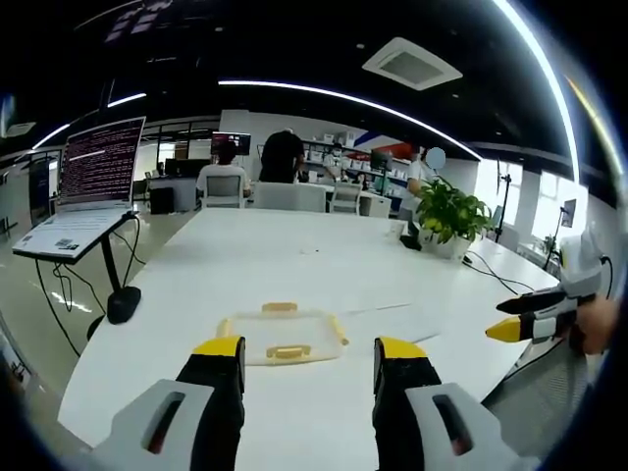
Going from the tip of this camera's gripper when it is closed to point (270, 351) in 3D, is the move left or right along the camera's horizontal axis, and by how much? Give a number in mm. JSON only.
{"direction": "left", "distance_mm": 49}

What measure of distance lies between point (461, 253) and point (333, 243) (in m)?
0.541

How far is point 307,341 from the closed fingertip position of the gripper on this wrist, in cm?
20.3

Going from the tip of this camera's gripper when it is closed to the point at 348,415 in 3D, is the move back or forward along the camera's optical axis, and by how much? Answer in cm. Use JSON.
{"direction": "forward", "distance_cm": 5.7}

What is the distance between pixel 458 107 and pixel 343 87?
240.8cm

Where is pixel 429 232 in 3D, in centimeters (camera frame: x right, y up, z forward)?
(54.7, 5.0, 83.8)

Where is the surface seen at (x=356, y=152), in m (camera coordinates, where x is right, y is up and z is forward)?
(1.383, 2.663, 5.616)

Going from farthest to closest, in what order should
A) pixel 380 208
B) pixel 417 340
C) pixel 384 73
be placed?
pixel 380 208
pixel 384 73
pixel 417 340

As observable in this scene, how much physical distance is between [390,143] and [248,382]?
6.932 metres

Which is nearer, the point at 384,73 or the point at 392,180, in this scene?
the point at 384,73

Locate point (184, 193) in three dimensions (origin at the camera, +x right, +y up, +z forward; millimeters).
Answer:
(-2738, 1077, 3880)

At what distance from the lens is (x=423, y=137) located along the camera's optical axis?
203.83 inches

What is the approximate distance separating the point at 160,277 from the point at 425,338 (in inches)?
22.74

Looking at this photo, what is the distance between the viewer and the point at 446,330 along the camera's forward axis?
333mm

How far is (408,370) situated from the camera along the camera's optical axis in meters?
0.069

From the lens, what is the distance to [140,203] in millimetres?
3705

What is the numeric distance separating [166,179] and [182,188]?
518 mm

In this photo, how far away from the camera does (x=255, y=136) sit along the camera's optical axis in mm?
4980

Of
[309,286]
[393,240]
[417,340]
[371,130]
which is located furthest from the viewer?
[371,130]

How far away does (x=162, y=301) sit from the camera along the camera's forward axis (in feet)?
1.040

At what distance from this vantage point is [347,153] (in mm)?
5604

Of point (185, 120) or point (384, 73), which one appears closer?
point (384, 73)

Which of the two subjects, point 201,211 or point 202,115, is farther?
point 202,115

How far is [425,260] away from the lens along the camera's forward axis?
0.699 meters

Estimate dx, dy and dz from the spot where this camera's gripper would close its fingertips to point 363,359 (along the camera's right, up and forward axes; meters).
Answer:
(0.084, -0.126, 0.148)

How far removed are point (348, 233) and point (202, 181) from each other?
1.738 m

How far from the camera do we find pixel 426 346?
0.962 ft
